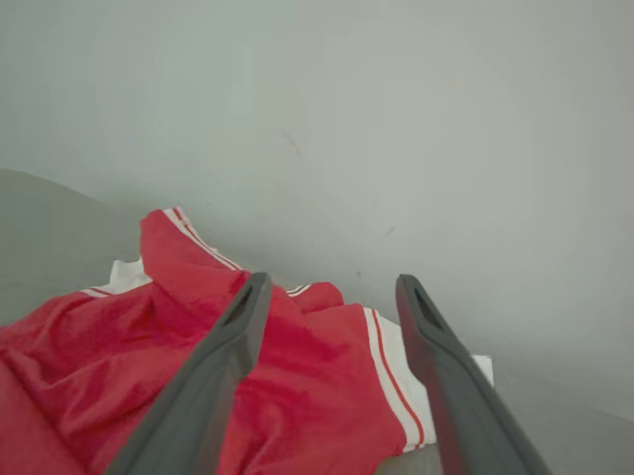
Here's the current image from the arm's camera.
### What's the distance to the spot at (x=76, y=115) from the camera position? Give it in cm. Leave out the unit.
61.9

### The spot at (x=238, y=330) and the spot at (x=34, y=442): which is further from the camera?
spot at (x=34, y=442)

### Find the depth of the spot at (x=381, y=340). Give it in cm. Leave out the unit.
28.5

